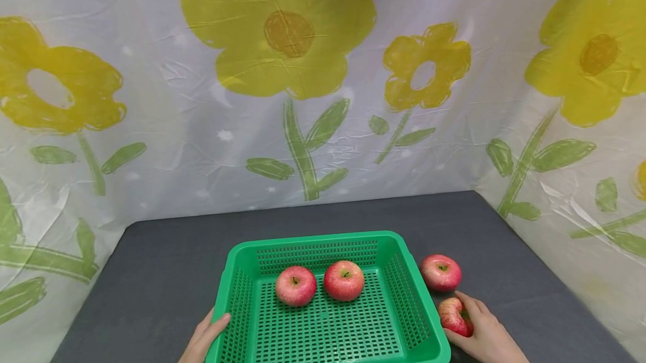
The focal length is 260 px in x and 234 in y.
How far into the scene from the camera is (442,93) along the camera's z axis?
54.6 cm

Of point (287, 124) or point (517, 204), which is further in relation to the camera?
point (517, 204)

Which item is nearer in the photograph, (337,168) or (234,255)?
(234,255)

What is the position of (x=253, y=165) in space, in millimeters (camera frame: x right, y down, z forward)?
(-154, -40, 591)

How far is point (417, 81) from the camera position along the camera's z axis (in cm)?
51.6

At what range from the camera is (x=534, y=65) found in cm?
53.8

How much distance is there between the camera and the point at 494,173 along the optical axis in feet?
2.39

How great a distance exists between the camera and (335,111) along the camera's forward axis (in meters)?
0.54

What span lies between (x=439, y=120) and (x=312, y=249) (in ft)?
1.41

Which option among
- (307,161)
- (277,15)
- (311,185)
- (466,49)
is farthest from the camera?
(311,185)

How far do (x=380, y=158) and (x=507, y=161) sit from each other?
342 mm

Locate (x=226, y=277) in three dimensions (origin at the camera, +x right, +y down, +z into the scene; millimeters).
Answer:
(-171, 188, 474)

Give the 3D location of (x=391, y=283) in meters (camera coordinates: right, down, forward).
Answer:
(0.141, 0.233, 0.538)

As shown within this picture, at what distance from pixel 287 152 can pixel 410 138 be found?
0.29m

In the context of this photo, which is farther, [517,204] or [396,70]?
[517,204]

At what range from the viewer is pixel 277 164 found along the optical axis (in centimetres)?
60.9

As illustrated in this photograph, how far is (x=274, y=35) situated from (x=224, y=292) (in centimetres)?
46.6

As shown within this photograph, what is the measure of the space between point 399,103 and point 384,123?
0.06m

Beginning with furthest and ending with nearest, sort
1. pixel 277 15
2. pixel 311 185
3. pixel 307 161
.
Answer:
pixel 311 185, pixel 307 161, pixel 277 15

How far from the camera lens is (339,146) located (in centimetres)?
60.9

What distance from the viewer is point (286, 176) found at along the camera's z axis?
0.65 meters

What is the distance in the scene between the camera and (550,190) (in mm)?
546

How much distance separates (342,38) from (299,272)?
1.528 feet
